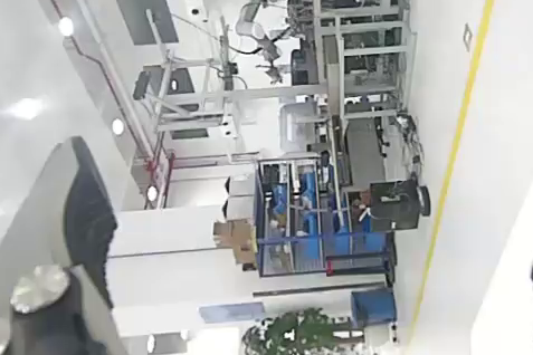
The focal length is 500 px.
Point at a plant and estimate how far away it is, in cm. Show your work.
Pixel: (293, 333)
Edges: (246, 349), (344, 319)
Span in pixels = √((344 − 246)² + (349 − 319)²) = 102 px
Physical span ≈ 115.1 cm
Depth = focal length × physical span / span in pixels = 500 × 115.1 / 102 = 564.2 cm
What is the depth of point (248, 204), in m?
5.090
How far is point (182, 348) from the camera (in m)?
6.556
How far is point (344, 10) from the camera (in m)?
4.227
